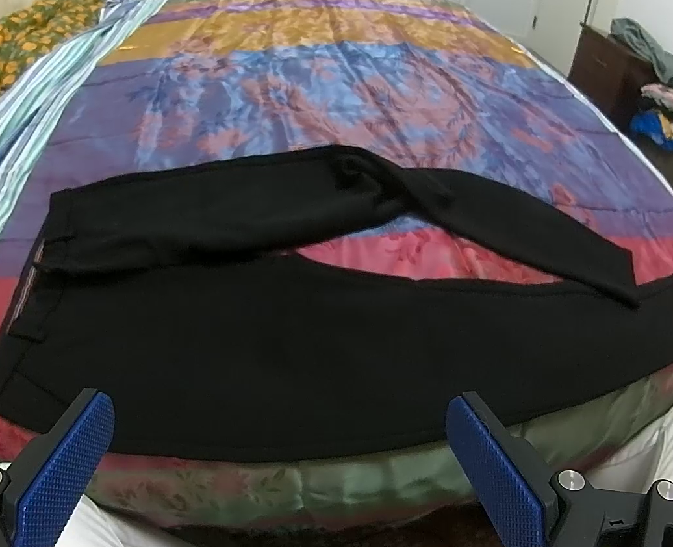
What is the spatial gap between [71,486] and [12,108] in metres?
0.878

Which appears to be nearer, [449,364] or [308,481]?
[308,481]

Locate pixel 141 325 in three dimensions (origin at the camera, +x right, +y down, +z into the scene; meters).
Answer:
(-0.192, 0.052, 0.364)

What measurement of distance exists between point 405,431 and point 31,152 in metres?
0.737

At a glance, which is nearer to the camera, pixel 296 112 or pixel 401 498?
pixel 401 498

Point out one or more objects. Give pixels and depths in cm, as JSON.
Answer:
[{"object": "black pants", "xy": [257, 343], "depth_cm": 36.6}, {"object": "bed", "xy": [348, 44], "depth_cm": 89.9}]

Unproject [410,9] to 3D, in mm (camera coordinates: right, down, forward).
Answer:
(304, -956, 1223)

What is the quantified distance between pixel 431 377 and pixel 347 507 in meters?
0.141

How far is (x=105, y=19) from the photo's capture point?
40.52 inches

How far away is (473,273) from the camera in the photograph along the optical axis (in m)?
0.457

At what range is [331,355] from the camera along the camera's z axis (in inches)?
14.36

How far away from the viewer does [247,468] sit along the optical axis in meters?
0.299

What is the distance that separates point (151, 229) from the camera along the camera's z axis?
1.415ft

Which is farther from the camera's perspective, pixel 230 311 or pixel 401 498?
pixel 230 311

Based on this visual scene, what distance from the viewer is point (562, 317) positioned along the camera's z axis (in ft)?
1.354

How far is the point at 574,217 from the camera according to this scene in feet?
1.810

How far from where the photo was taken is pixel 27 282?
0.388 meters

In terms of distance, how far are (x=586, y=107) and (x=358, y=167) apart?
765 mm
